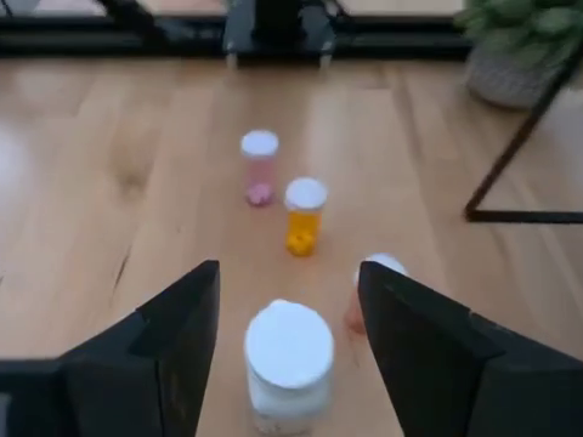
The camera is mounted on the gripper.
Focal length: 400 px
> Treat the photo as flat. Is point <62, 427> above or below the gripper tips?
below
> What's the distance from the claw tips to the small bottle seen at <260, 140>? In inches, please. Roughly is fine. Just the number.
8
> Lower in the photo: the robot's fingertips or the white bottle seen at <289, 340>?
the white bottle seen at <289, 340>
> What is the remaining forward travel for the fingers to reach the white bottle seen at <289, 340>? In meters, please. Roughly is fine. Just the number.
0.05
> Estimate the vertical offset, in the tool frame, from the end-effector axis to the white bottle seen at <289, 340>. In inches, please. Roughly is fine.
2 down
